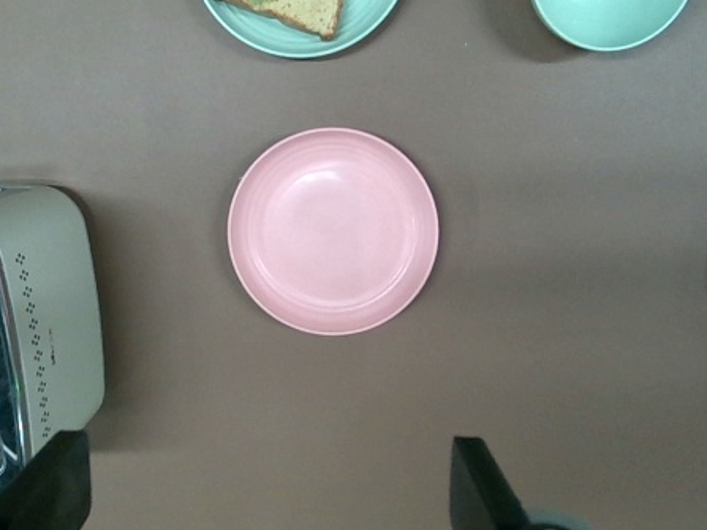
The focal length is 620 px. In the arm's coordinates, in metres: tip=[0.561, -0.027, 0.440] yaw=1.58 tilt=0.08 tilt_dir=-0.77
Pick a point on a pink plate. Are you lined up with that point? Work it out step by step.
Pink plate: at (334, 231)
Spot straight below the gripper: (324, 235)
Offset right in the picture ~ 0.009 m
Offset up in the picture ~ 0.004 m
Picture right, in the arm's axes = (cos(yaw), sin(yaw)) = (cos(1.58), sin(1.58)) = (-0.009, 1.000)
Picture up, in the arm's axes = (-sin(yaw), cos(yaw)) = (-1.000, -0.009)
Move = offset right * picture right + offset up * picture up = 0.009 * (-0.009, 1.000) + 0.004 * (-1.000, -0.009) = (-0.004, 0.009) m
New position = tip + move = (0.561, -0.027) + (-0.004, 0.009) = (0.557, -0.018) m
Length of the move = sqrt((-0.004)**2 + 0.009**2) = 0.010 m
Lined up (within 0.02 m)? 0.010 < 0.02, so yes
